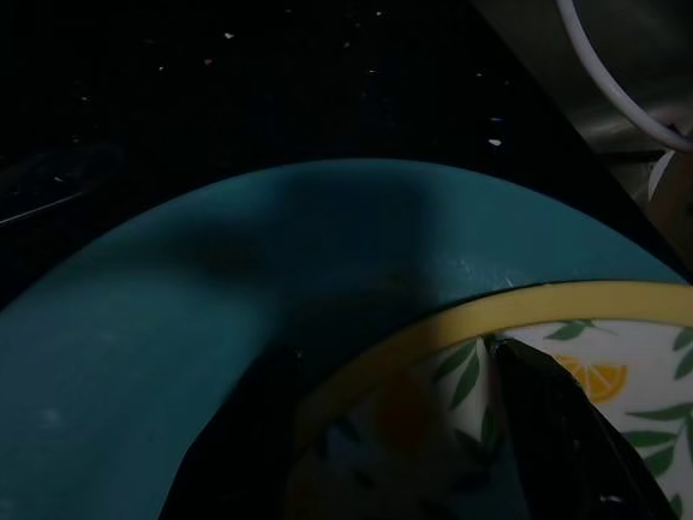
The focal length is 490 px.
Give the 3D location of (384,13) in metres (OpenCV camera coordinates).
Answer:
(0.016, -0.102, 0.204)

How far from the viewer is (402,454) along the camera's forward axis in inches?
3.95

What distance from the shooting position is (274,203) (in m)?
0.116

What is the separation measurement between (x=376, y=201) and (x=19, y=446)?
9.2 centimetres

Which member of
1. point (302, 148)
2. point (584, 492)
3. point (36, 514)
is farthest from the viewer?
point (302, 148)

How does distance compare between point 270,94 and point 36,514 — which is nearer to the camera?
point 36,514

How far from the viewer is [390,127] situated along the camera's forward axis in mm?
172

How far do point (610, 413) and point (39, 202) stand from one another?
158 mm

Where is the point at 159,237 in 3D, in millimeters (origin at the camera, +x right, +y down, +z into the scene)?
(-47, -6, 125)

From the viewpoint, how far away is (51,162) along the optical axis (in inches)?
5.87

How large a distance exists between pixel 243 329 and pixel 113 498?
4.3cm

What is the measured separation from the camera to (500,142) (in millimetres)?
175

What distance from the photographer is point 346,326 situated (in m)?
0.111

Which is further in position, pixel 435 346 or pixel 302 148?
pixel 302 148

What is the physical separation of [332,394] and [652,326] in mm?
74

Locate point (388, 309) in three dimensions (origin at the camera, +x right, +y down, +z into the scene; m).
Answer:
(0.010, 0.011, 0.112)

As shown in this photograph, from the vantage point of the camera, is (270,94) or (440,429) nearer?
(440,429)

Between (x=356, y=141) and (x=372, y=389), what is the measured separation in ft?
0.305

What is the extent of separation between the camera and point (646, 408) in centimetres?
10.5

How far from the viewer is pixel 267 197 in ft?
0.386

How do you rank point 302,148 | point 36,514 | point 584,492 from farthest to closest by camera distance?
point 302,148
point 36,514
point 584,492

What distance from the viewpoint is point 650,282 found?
11.0 cm

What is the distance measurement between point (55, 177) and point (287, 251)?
0.082 m
